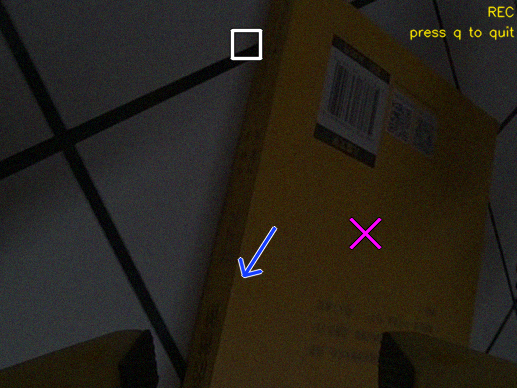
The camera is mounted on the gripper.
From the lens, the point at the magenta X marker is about 18.3 cm away.
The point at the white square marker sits 16.5 cm from the camera.
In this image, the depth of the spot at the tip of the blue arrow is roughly 14.8 cm.
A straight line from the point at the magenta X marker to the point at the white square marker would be 7.9 cm long.
